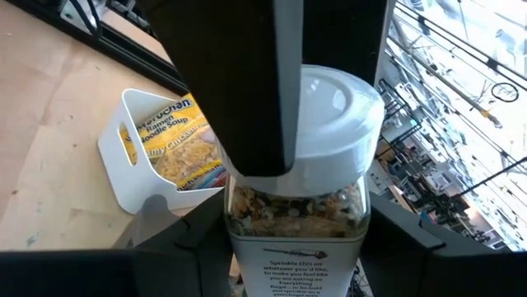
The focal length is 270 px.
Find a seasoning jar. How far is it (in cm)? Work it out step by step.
Position in the image: (297, 213)
Opposite edges: (230, 173), (367, 192)
Apparent size = sqrt((367 - 230)^2 + (192 - 173)^2) = 138 px
Physical size: about 4.0 cm
Distance from the camera = focal length * physical size / apparent size = 270 * 4.0 / 138 = 7.8 cm
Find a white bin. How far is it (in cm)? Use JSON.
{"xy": [137, 182], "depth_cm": 30.4}
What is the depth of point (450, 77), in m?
3.772
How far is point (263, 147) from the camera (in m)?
0.060
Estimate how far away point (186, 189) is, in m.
0.339
